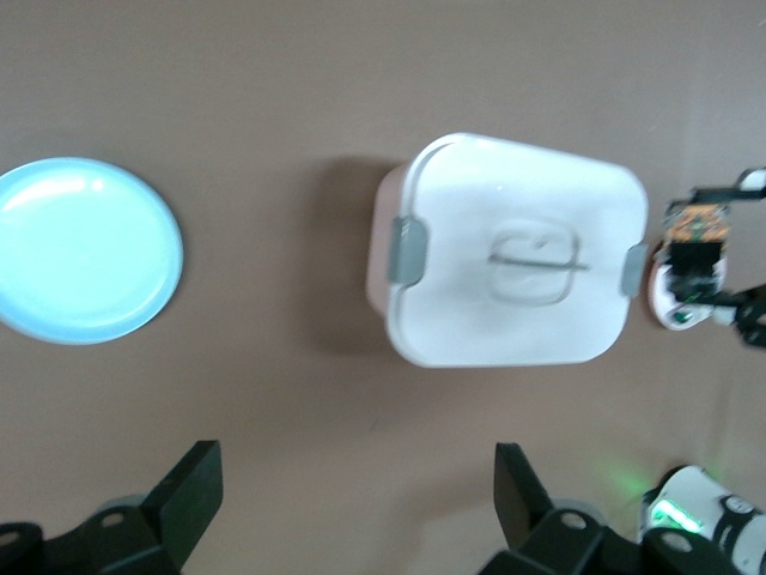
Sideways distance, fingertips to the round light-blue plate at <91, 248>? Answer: left 29.4 cm
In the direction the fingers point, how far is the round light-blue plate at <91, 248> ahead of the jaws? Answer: 31.7 cm
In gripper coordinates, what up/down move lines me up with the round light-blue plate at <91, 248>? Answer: up 8.0 cm
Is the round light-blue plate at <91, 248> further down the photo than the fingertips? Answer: no
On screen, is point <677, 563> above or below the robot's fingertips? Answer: below
